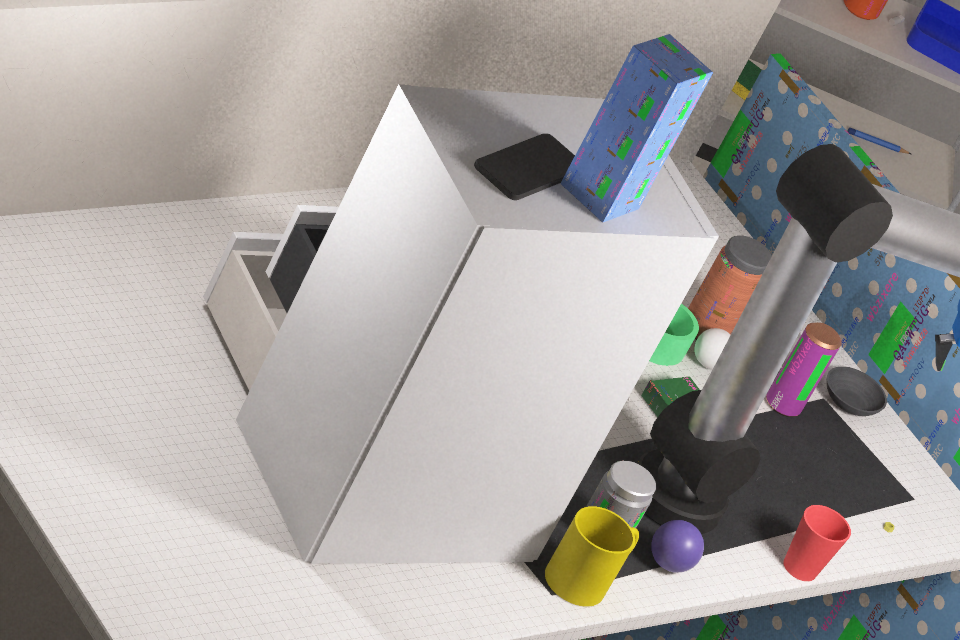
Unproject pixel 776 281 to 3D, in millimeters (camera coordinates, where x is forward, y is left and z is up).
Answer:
(4880, -365, 47)

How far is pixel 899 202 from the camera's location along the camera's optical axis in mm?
4872

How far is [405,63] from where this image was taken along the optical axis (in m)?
5.262

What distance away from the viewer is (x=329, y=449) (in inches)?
185.75

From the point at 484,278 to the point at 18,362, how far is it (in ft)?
2.157

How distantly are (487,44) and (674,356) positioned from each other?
0.491 meters

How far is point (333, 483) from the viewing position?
15.446 feet

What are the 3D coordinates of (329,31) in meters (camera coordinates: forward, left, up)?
(5.127, 0.195, 0.373)

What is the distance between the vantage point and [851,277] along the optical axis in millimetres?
5655

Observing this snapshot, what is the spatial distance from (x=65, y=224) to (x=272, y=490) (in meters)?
0.497

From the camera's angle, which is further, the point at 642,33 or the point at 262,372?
the point at 642,33

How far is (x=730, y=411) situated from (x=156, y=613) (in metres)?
0.834

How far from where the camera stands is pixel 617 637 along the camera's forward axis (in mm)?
6119

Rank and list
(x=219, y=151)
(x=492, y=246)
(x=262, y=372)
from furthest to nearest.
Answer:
(x=219, y=151)
(x=262, y=372)
(x=492, y=246)

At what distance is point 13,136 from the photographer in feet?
16.208

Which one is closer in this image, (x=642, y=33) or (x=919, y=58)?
(x=642, y=33)

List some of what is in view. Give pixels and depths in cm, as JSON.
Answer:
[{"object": "cup", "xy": [816, 542], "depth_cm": 507.7}, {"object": "mug", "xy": [590, 556], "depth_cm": 485.8}]

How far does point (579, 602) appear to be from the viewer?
490.2cm
